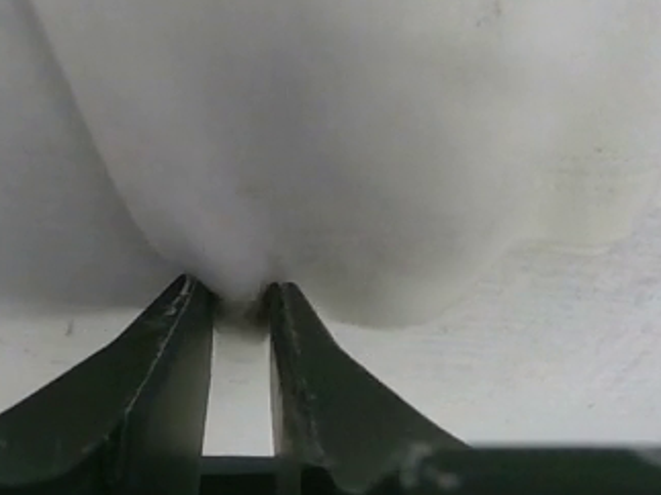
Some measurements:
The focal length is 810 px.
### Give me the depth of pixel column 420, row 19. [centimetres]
11.9

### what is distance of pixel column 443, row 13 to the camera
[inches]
4.7

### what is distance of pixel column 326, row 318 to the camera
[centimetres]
16.8

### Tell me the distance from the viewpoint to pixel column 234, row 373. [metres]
0.174

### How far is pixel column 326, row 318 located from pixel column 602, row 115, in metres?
0.066

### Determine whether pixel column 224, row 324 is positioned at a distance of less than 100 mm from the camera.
No.

